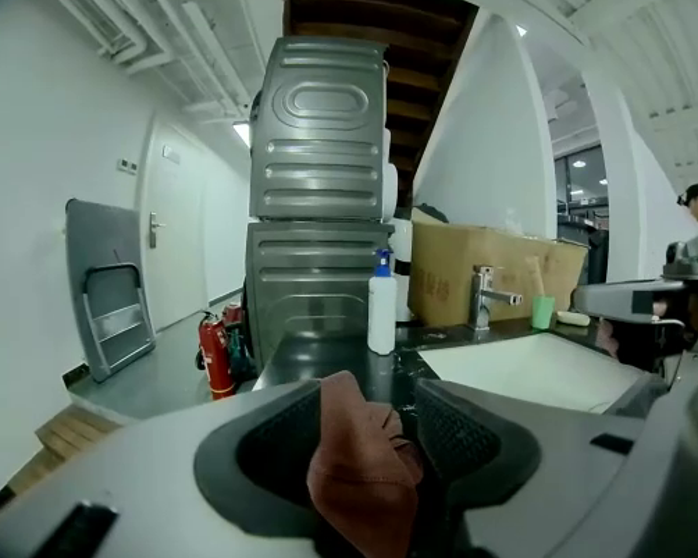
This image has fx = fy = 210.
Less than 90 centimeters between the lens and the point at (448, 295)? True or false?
true
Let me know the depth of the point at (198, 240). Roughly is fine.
242 centimeters
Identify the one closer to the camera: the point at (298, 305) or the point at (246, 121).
the point at (298, 305)
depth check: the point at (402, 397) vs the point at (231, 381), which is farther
the point at (231, 381)
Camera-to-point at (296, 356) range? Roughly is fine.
38 centimeters
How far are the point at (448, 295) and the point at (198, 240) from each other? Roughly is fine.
293 centimeters
